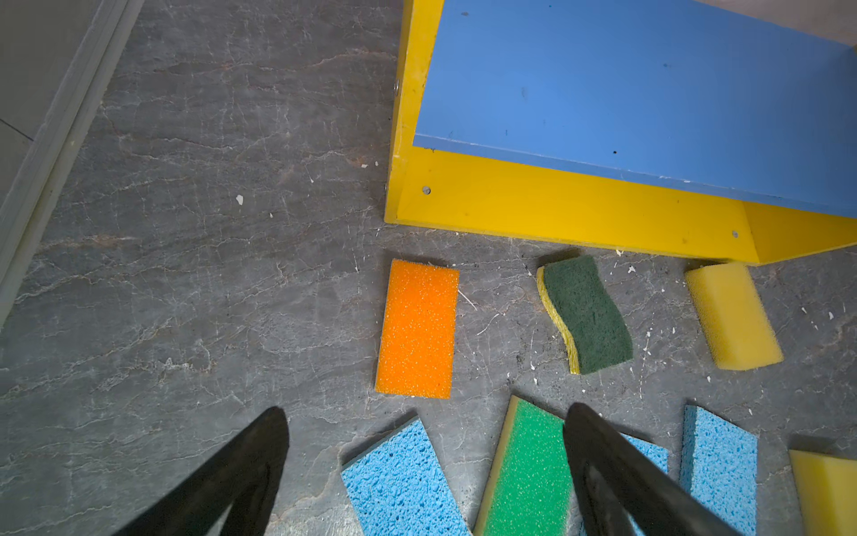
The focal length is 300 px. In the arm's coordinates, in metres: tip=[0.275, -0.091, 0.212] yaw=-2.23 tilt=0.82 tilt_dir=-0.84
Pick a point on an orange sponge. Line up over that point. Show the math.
Orange sponge: at (418, 337)
Spot straight below the gripper: (388, 390)
Gap right in the image ≈ 0.025 m
Gap up in the image ≈ 0.042 m
Image right, in the arm's axes = (cos(yaw), sin(yaw)) = (cos(-2.23), sin(-2.23)) = (-0.612, -0.790)
Image up, in the arm's axes = (-sin(yaw), cos(yaw)) = (0.790, -0.612)
Move = gap right * image right + gap up * image up = 0.025 * (-0.612, -0.790) + 0.042 * (0.790, -0.612) = (0.018, -0.045) m
Target = tip + move = (0.275, -0.091) + (0.018, -0.045) = (0.293, -0.136) m
Distance to move = sqrt(0.018^2 + (-0.045)^2) = 0.048 m
Lined up before the move (within 0.02 m)? 0.048 >= 0.02, so no
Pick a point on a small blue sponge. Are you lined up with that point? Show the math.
Small blue sponge: at (718, 449)
Spot straight below the gripper: (388, 390)
Gap right in the image ≈ 0.344 m
Gap up in the image ≈ -0.059 m
Image right, in the arm's axes = (cos(yaw), sin(yaw)) = (cos(-2.23), sin(-2.23)) = (-0.612, -0.790)
Image up, in the arm's axes = (-sin(yaw), cos(yaw)) = (0.790, -0.612)
Move = gap right * image right + gap up * image up = 0.344 * (-0.612, -0.790) + (-0.059) * (0.790, -0.612) = (-0.257, -0.236) m
Target = tip + move = (0.275, -0.091) + (-0.257, -0.236) = (0.018, -0.327) m
Distance to move = sqrt((-0.257)^2 + (-0.236)^2) = 0.349 m
Lined up (within 0.02 m)? 0.349 >= 0.02, so no
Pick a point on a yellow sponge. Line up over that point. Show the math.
Yellow sponge: at (736, 326)
Spot straight below the gripper: (388, 390)
Gap right in the image ≈ 0.394 m
Gap up in the image ≈ 0.058 m
Image right, in the arm's axes = (cos(yaw), sin(yaw)) = (cos(-2.23), sin(-2.23)) = (-0.612, -0.790)
Image up, in the arm's axes = (-sin(yaw), cos(yaw)) = (0.790, -0.612)
Move = gap right * image right + gap up * image up = 0.394 * (-0.612, -0.790) + 0.058 * (0.790, -0.612) = (-0.195, -0.347) m
Target = tip + move = (0.275, -0.091) + (-0.195, -0.347) = (0.080, -0.438) m
Distance to move = sqrt((-0.195)^2 + (-0.347)^2) = 0.398 m
Lined up before the move (within 0.02 m)? 0.398 >= 0.02, so no
